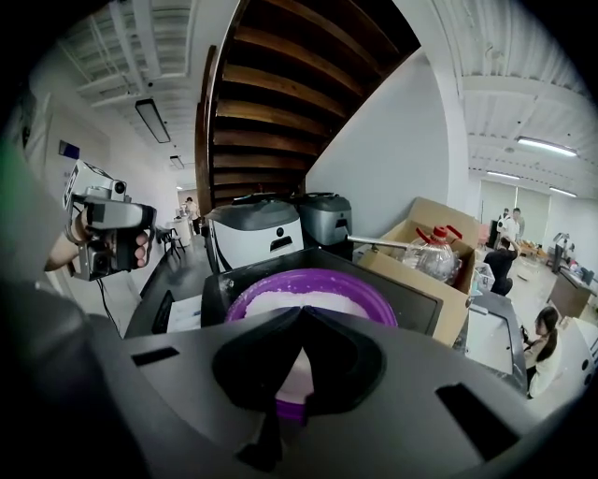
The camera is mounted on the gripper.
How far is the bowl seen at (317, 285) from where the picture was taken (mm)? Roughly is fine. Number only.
190
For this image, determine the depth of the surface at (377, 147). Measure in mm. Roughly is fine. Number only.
1093
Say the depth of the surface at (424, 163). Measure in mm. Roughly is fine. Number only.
848
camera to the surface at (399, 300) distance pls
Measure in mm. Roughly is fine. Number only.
328
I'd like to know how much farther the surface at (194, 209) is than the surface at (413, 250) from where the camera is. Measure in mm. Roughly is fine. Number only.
3506
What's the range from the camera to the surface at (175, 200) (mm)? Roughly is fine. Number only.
3566
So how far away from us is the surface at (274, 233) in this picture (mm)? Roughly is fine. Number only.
754
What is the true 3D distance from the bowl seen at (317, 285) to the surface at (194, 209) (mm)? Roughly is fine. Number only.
5511
